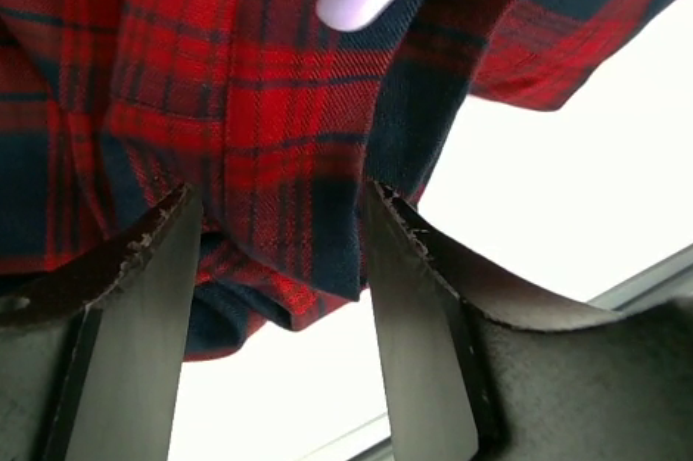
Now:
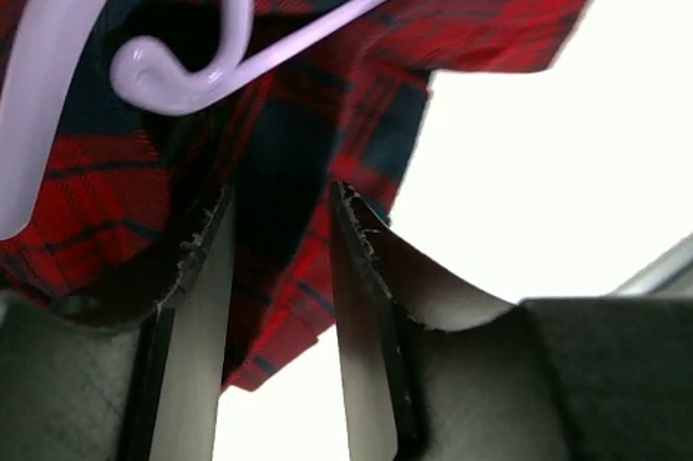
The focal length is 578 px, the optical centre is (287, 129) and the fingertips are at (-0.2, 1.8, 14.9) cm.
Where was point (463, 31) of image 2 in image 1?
[519, 56]
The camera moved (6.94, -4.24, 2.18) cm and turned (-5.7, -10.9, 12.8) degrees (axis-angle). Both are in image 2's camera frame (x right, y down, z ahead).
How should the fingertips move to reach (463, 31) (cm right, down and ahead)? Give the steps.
Same point in image 1: (519, 56)
Lens distortion: small
Without the rotation = (519, 56) rotated by (5.7, 10.9, -12.8) degrees = (633, -83)
Disparity in x = 633 - 463 = 170 px
Pixels from centre = 633 - 287 = 346 px
Depth = (focal length * move right - pixels from centre * move ahead) / disparity = (578 * 6.94 - 346 * 2.18) / 170 = (4011.32 - 754.28) / 170 = 3257.04 / 170 = 19.2 cm
Right of the camera = (x - centre x) * depth / focal length = (463 - 287) * 19.2 / 578 = 5.8 cm
Down from the camera = (y - centre y) * depth / focal length = (31 - 129) * 19.2 / 578 = -3.3 cm
Offset = (right, down, depth) - fingertips = (5.8, -3.3, 19.2) - (-0.2, 1.8, 14.9) = (6.0, -5.1, 4.3) cm
Would closing now pinch that exact spot? no
